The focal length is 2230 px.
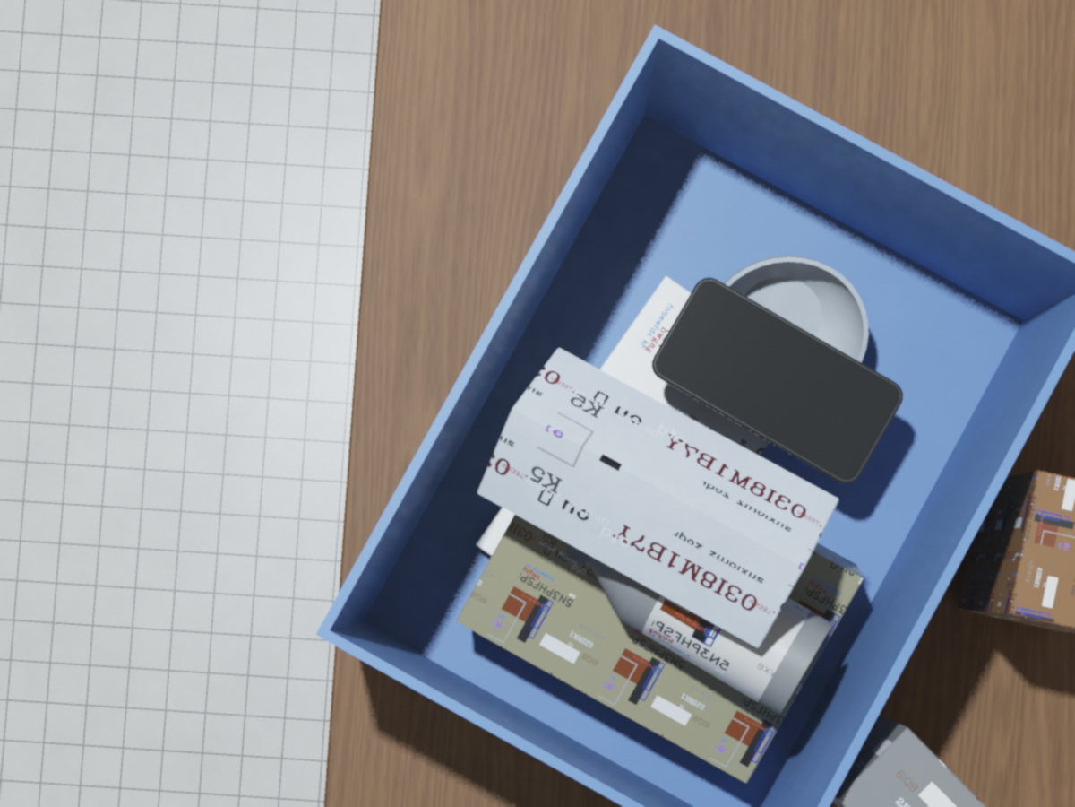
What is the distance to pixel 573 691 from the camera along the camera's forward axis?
4.838 ft

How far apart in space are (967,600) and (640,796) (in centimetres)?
28.1

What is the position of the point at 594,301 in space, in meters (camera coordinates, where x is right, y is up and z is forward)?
(0.038, 0.068, 1.494)

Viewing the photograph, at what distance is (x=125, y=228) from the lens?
7.561ft

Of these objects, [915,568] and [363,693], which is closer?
[915,568]

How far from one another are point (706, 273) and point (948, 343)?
16.8 centimetres

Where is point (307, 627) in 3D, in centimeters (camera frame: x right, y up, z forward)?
(-23.4, -22.8, 227.2)

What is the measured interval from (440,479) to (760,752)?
27.4 cm

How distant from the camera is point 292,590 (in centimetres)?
227.5

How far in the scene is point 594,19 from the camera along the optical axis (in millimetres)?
1512

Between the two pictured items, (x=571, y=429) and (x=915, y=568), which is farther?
(x=915, y=568)

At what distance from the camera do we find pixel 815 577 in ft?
4.541

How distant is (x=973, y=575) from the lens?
1449 mm

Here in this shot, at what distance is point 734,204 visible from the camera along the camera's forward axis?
4.915ft

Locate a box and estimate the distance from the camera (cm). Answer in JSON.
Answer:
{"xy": [657, 496], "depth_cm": 126.7}

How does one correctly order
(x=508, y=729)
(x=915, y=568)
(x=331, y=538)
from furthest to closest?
(x=331, y=538) → (x=915, y=568) → (x=508, y=729)

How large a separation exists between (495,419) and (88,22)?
1.025 m

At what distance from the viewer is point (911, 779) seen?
1.278 m
